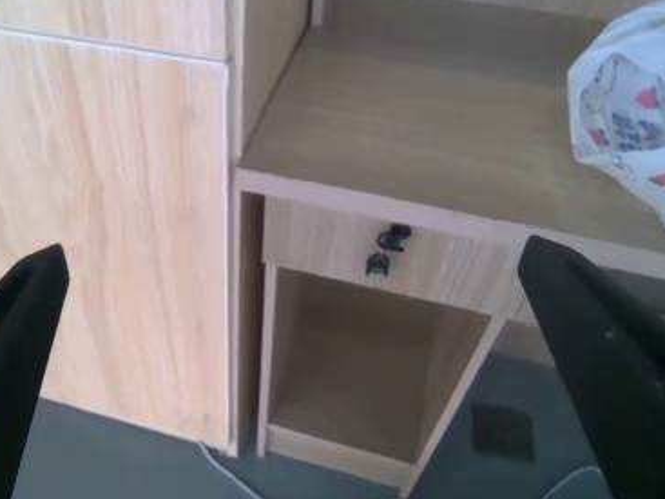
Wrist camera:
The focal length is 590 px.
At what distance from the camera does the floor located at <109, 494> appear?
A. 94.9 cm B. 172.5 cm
A. 94.9 cm
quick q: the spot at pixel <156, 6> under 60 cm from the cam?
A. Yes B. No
A. Yes
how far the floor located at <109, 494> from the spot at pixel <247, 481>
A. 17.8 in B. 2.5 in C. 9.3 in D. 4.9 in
C. 9.3 in
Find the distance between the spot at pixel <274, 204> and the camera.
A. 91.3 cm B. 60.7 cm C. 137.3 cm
B. 60.7 cm
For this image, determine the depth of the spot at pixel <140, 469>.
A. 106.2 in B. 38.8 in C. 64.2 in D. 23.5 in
B. 38.8 in
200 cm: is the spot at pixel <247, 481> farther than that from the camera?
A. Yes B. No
B. No
